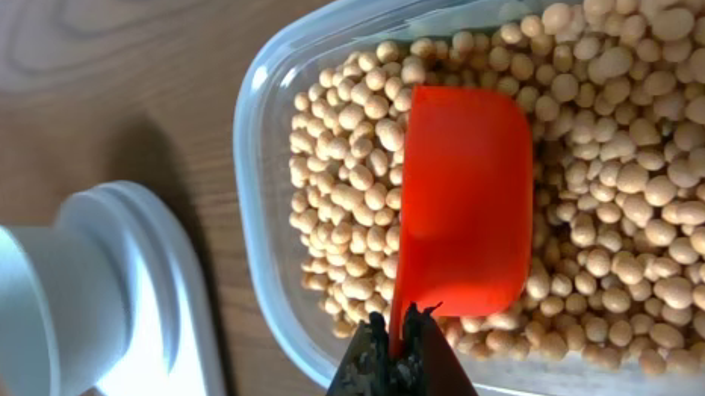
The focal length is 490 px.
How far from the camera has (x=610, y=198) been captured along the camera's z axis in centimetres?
11.7

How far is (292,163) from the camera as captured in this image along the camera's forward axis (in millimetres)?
168

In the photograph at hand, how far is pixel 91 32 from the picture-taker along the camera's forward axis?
0.366m

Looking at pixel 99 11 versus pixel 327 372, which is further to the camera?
pixel 99 11

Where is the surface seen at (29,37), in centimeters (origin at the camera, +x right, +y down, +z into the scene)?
(-27.9, -14.0, 43.5)

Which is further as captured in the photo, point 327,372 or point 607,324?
point 327,372

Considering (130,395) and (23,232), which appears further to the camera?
(130,395)

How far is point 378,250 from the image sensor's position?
159 mm

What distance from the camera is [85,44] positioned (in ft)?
1.227

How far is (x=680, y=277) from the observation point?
11.5cm

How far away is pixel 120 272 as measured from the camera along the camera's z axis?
30.6 centimetres

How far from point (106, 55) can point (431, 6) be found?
1.017 ft

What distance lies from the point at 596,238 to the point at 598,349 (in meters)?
0.029

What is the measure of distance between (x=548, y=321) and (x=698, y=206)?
0.159 feet

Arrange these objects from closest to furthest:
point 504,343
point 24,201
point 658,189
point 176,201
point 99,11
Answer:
point 658,189 < point 504,343 < point 176,201 < point 99,11 < point 24,201

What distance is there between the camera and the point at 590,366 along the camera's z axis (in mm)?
124

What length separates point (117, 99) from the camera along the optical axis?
35.7 cm

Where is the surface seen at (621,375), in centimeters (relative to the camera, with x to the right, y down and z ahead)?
(6.7, 4.4, 11.9)

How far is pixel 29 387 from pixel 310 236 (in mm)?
272

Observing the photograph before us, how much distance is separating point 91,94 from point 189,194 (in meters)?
0.136

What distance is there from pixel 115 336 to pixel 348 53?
24.1 centimetres

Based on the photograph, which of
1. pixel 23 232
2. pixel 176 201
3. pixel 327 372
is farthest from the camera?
pixel 176 201

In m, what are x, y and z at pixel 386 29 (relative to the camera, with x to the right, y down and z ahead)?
(0.010, -0.047, 0.134)
